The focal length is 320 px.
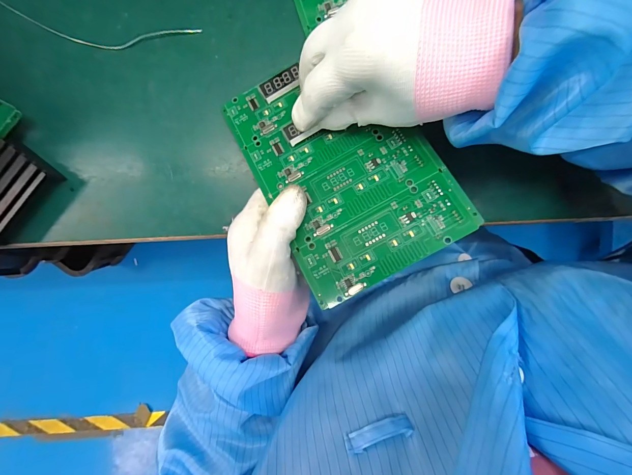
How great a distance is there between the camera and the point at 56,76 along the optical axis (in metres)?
0.252

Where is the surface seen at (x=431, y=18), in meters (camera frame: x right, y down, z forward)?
(0.056, -0.105, 0.152)

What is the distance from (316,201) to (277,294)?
0.231ft

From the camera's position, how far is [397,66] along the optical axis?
15.5 centimetres

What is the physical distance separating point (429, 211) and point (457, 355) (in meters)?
0.093

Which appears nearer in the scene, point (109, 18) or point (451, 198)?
point (451, 198)

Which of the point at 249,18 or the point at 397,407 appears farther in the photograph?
the point at 249,18

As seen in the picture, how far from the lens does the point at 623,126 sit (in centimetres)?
15.2

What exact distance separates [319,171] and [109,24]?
206 mm

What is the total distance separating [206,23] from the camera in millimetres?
255

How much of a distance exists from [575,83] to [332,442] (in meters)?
0.215

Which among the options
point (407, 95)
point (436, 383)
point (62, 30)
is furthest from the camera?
point (62, 30)

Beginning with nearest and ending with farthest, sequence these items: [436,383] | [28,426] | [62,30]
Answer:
[436,383] → [62,30] → [28,426]

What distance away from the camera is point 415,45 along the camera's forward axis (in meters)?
0.151

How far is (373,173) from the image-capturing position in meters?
0.223

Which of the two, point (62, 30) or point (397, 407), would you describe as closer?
point (397, 407)

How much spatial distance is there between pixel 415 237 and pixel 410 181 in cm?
4.0

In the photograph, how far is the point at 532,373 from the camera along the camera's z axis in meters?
0.167

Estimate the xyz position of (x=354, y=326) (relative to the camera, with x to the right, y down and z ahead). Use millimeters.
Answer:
(32, 73, 260)

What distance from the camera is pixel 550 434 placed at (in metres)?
0.138

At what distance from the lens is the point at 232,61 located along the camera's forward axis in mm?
260

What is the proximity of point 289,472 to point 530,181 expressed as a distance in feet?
0.947

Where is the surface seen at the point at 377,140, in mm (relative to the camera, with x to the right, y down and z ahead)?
(44, -70, 227)
